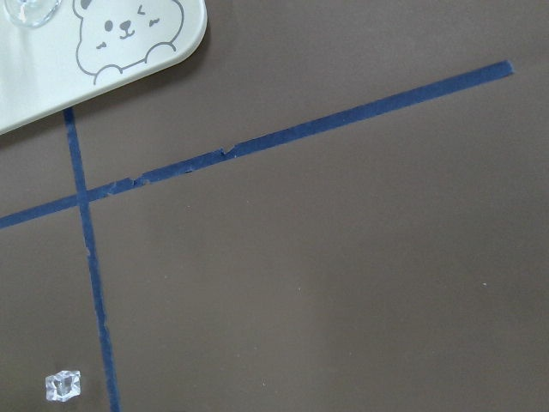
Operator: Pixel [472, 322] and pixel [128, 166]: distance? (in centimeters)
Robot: Approximately 27.0 centimeters.
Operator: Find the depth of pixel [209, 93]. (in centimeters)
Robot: Approximately 30.1 centimeters.
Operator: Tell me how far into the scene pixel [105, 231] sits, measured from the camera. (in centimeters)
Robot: Approximately 32.0 centimeters.
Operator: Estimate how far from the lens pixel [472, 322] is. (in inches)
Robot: Approximately 9.5 inches.
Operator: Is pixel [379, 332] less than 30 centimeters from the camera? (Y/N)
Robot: Y.
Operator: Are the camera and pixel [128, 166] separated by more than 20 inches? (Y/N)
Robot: N.
